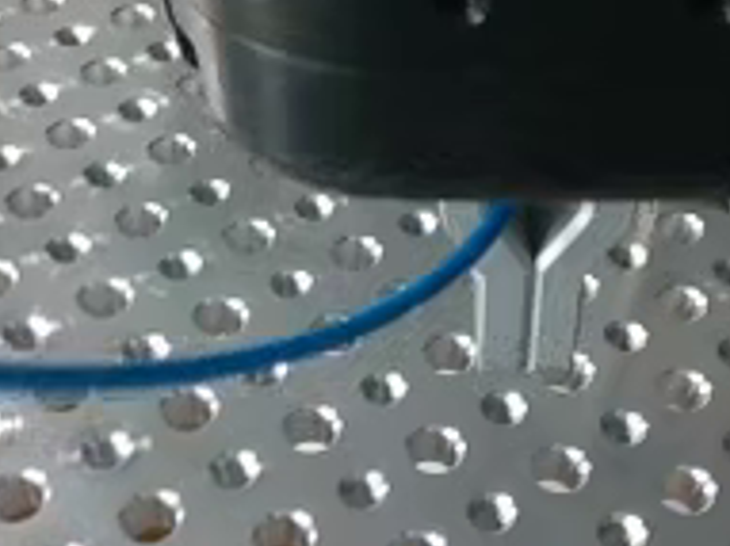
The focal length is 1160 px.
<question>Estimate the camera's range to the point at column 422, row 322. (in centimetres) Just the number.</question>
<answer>20</answer>
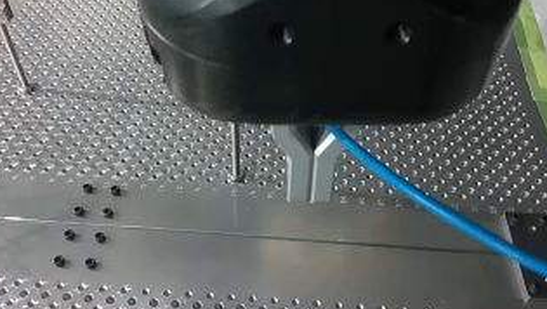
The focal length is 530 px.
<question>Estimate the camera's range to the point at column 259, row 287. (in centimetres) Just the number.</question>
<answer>50</answer>
